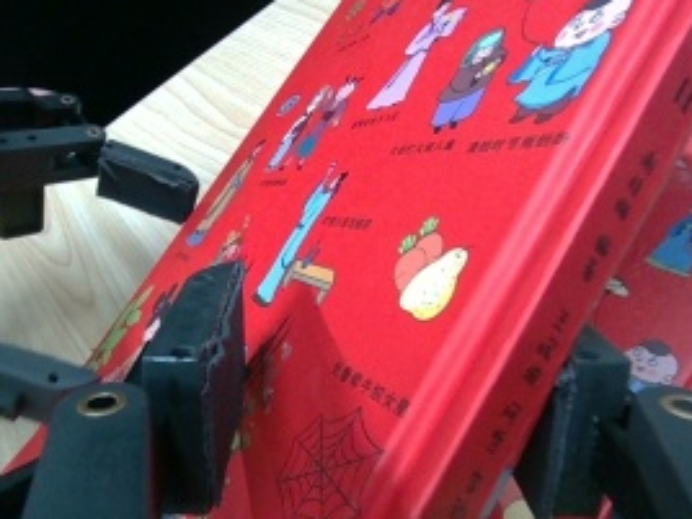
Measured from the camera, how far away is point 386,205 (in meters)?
0.097

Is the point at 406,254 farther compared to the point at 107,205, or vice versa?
the point at 107,205

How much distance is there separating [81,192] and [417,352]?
315mm

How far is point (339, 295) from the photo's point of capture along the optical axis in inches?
3.60

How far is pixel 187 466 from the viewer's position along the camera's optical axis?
70mm

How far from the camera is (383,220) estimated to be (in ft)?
0.311

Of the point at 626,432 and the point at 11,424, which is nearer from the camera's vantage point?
the point at 626,432

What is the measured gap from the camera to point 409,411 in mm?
65

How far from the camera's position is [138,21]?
4.063ft

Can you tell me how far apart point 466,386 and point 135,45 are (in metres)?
1.389

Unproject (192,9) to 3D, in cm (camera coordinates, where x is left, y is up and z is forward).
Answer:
(36.8, 59.8, 132.5)

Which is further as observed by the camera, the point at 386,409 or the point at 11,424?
the point at 11,424

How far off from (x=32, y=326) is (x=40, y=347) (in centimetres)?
1.6

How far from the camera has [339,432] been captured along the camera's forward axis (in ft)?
0.236

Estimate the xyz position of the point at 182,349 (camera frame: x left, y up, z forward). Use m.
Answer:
(0.020, -0.011, 0.068)

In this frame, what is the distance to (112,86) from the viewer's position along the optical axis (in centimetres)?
126.5

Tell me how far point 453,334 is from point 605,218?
23 mm
